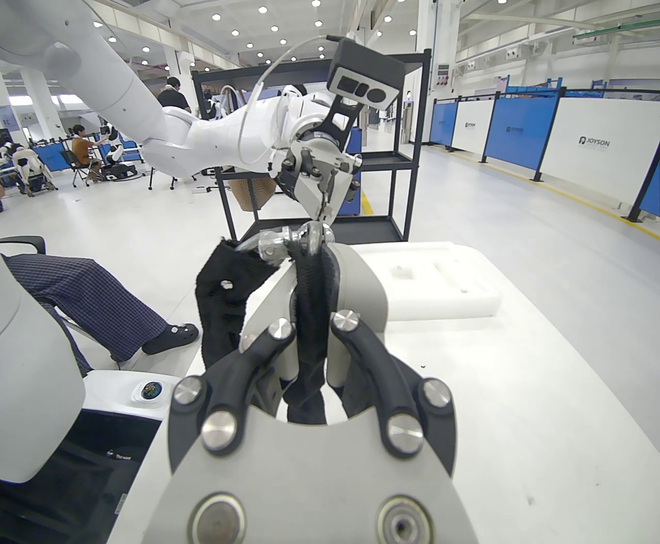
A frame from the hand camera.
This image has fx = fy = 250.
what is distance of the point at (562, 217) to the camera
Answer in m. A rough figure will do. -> Roughly 2.1 metres.
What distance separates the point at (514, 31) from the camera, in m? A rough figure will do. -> I'd say 3.8 metres.
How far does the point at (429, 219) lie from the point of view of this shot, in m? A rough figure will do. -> It's 2.2 metres away.
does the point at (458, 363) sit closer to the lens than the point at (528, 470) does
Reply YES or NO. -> NO
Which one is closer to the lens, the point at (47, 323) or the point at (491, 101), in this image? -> The closer one is the point at (47, 323).
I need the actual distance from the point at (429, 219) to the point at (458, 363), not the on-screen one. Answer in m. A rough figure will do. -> It comes to 2.0 metres.
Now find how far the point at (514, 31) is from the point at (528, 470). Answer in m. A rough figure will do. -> Somewhere around 6.5 metres.
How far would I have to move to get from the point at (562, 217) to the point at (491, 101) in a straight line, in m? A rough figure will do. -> I'd say 2.4 metres.
